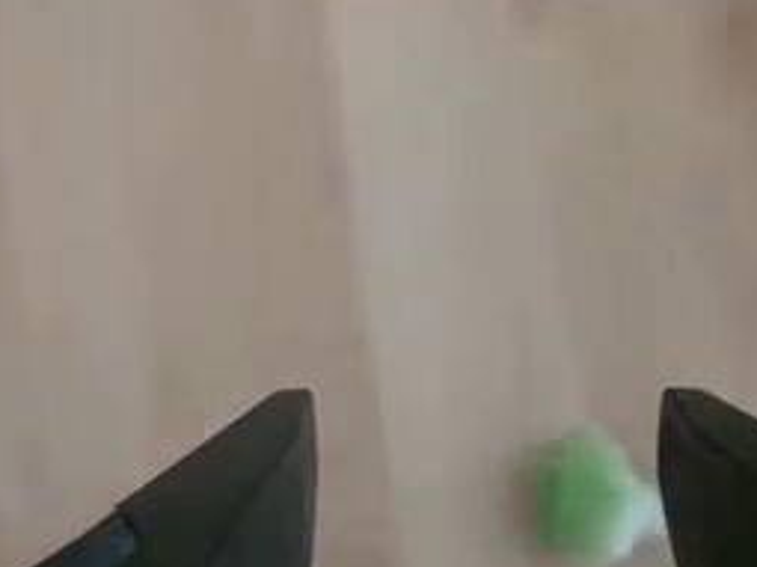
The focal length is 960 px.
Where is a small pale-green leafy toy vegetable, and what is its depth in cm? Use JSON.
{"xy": [595, 503], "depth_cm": 19.7}
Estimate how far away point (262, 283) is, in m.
0.213
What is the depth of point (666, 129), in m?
0.255
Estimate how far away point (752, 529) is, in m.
0.083
